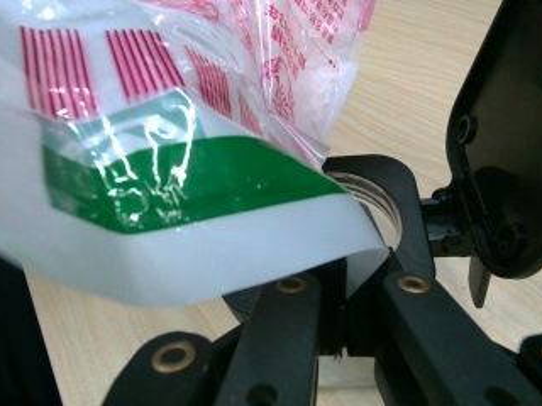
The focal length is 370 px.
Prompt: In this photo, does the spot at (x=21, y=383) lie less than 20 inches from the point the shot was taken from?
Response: Yes

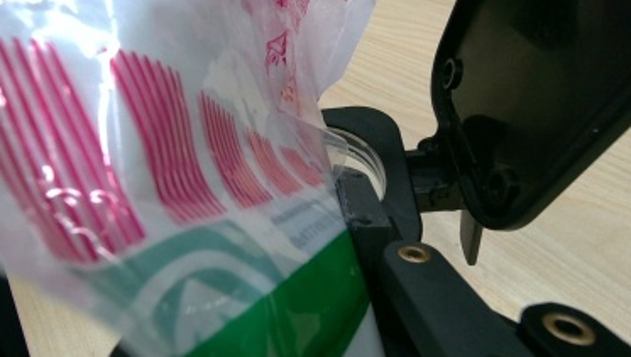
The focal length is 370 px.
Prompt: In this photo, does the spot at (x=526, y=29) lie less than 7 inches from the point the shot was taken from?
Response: Yes

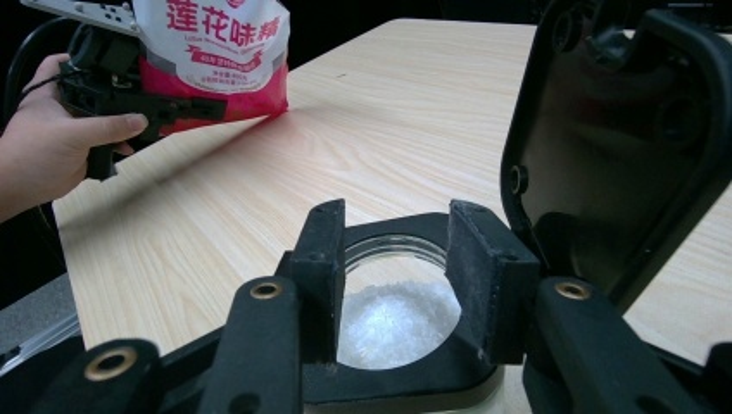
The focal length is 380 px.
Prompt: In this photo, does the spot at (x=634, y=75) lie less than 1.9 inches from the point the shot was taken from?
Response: No

